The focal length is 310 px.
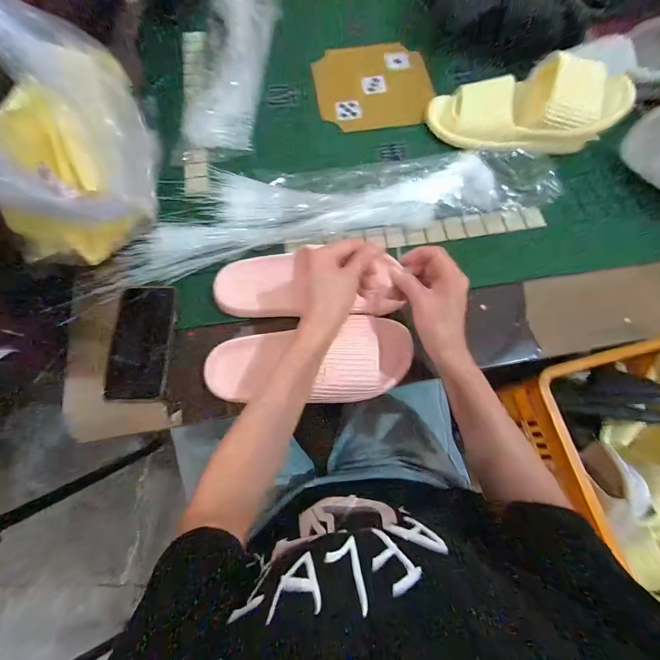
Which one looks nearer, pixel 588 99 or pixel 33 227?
pixel 33 227

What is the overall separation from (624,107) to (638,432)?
0.574 meters

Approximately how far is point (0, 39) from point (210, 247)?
0.280 meters

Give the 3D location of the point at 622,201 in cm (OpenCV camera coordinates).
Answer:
(47.6, -20.9, 51.2)

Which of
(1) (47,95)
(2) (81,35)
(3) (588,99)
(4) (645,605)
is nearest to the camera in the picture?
(4) (645,605)

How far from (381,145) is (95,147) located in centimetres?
42.2

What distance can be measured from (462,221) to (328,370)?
320 millimetres

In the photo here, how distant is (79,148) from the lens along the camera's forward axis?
390 mm

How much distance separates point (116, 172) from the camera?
42.1 cm

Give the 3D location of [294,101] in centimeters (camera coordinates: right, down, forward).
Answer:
(-6.6, -42.1, 58.1)

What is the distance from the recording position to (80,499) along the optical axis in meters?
0.831

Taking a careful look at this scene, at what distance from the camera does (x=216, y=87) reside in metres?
0.568

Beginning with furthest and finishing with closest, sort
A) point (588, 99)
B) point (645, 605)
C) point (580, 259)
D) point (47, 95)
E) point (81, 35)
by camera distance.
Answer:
1. point (580, 259)
2. point (588, 99)
3. point (81, 35)
4. point (47, 95)
5. point (645, 605)

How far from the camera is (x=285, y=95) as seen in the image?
1.928 feet

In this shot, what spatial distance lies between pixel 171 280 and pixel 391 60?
0.589 m

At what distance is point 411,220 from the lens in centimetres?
47.5

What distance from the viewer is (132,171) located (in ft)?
1.422

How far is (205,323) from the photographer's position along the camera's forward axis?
438 millimetres

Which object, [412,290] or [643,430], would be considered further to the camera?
[643,430]

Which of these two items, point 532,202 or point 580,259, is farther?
point 580,259

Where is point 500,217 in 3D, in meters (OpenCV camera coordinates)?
(0.260, -0.170, 0.478)

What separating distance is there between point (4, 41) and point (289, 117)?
36.5 cm

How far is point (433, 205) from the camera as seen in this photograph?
486 mm
